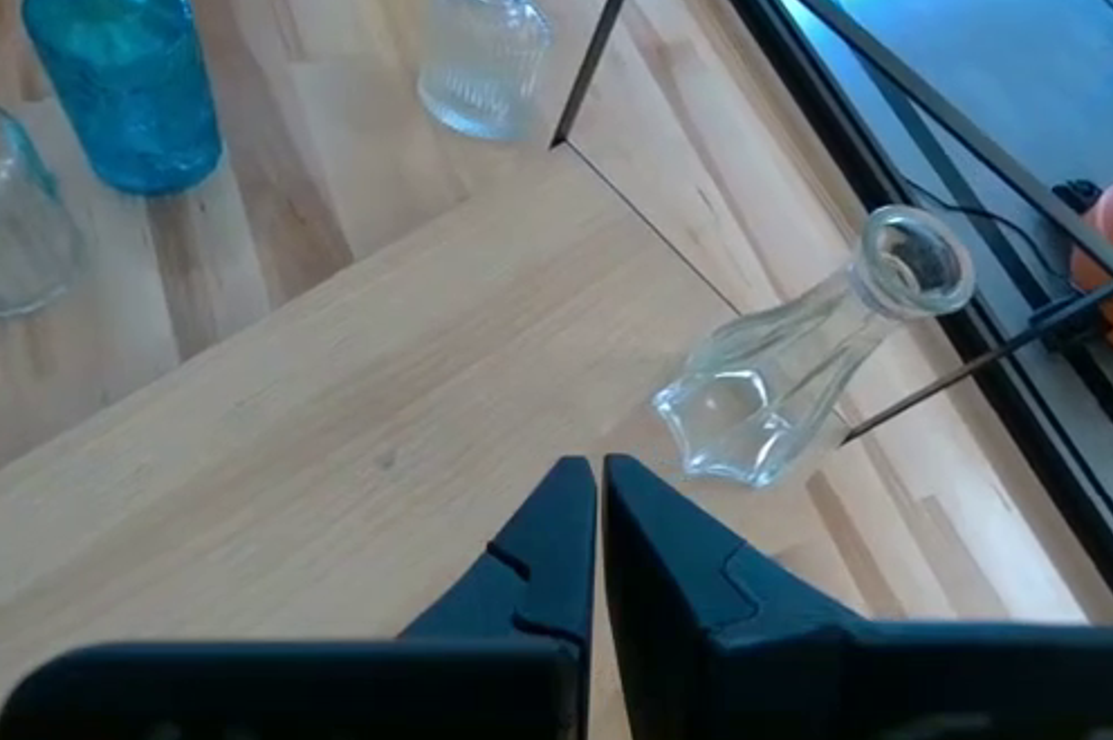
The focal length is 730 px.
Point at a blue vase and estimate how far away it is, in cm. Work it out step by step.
Position in the image: (106, 10)
Endpoints: (60, 100), (196, 35)
Span in the image = sqrt((196 - 60)**2 + (100 - 35)**2) = 151 px
True span ~ 6.4 cm
Depth = focal length * true span / span in the image = 730 * 6.4 / 151 = 30.9 cm
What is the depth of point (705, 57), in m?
0.49
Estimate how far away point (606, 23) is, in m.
0.31
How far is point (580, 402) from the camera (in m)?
0.31
